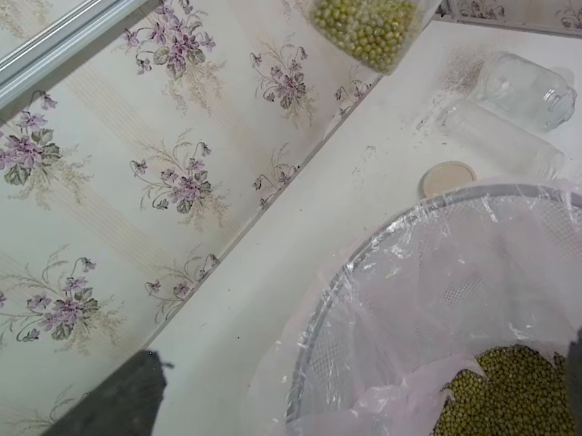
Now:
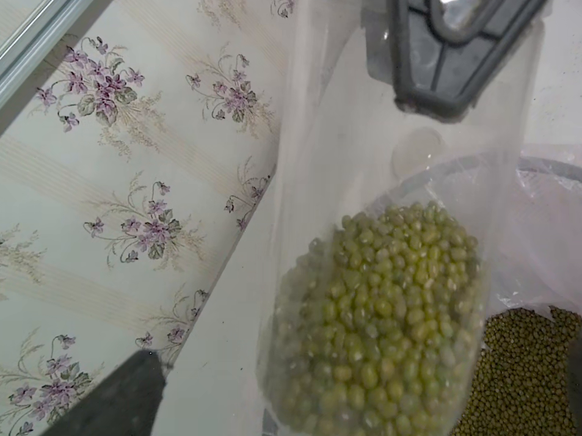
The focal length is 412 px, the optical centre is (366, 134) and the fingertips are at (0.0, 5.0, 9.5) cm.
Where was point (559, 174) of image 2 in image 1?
out of view
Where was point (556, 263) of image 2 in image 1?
[581, 301]
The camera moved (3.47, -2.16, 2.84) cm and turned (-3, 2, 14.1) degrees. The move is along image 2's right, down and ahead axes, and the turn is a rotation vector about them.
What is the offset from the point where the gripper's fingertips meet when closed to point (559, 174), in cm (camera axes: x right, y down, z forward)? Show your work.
In image 1: out of view, so can't triangulate
Depth by eye ~ 21.2 cm
Right of the camera ~ 9.9 cm
Down from the camera ~ 1.9 cm
Offset = (right, down, depth) - fingertips = (9.9, 1.9, 21.2) - (0.0, 5.0, 9.5) = (9.9, -3.1, 11.7) cm
If I closed now, would that point be between the fingertips? no
